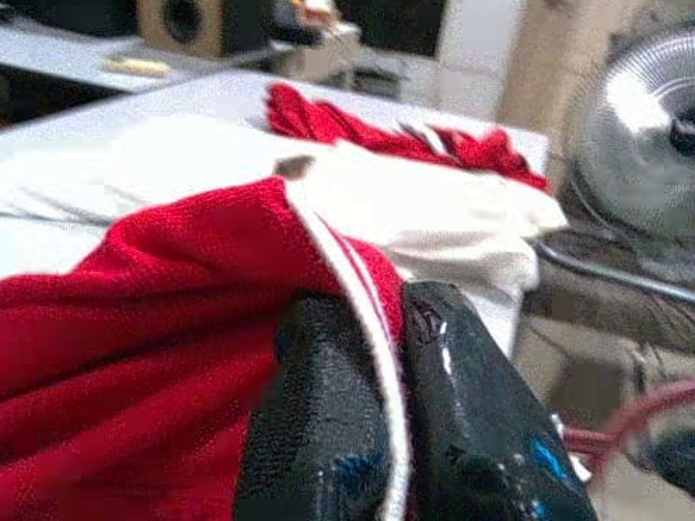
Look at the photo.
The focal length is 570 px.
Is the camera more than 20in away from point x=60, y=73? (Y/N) Y.
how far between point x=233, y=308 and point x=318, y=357 Around 39mm.
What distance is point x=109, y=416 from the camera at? 112mm, roughly.
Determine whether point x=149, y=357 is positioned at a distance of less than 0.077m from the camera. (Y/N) N.
